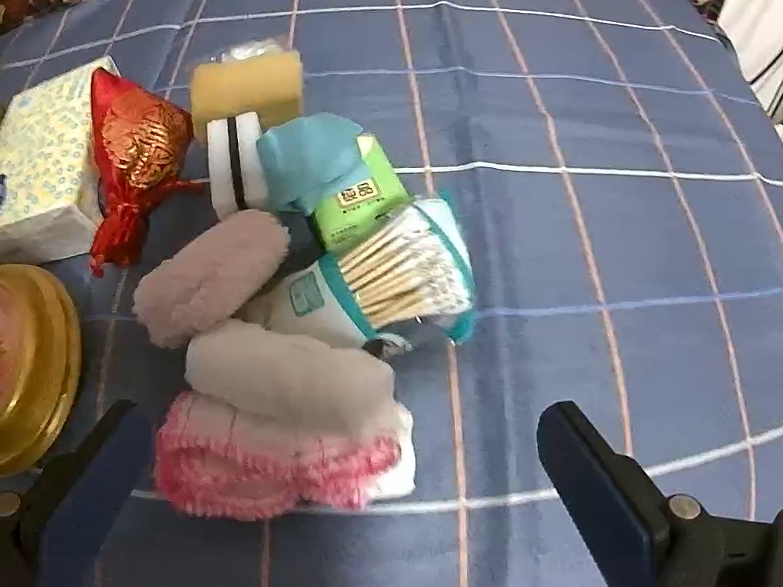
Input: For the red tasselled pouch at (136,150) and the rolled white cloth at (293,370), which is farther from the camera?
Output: red tasselled pouch
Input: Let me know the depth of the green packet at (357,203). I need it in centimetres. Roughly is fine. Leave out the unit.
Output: 23
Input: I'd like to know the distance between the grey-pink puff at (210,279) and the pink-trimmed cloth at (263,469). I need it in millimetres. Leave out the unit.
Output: 78
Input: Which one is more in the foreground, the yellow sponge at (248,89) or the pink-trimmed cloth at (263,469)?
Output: pink-trimmed cloth
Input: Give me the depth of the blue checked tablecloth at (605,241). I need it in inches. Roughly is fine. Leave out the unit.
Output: 10
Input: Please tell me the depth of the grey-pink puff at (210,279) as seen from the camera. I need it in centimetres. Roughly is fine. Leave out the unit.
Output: 18
